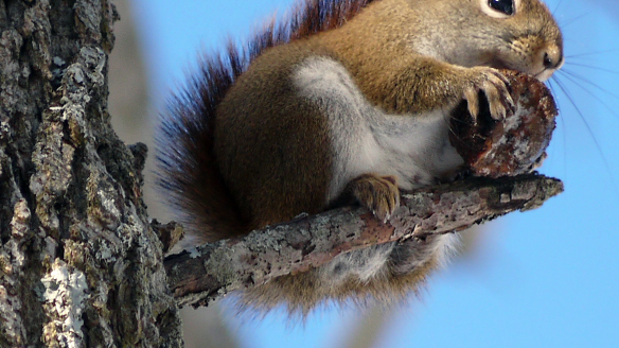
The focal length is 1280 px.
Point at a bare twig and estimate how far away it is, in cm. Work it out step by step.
Position in the image: (346, 235)
Endpoints: (171, 279), (559, 180)
Size in the image = √((559 − 171)² + (279 − 180)²) = 400 px
True size ≈ 12.5 cm
Distance = focal length × true size / size in the image = 1280 × 12.5 / 400 = 40.0 cm
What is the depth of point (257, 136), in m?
0.437
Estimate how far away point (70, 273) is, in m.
0.336
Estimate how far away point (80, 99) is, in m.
0.357
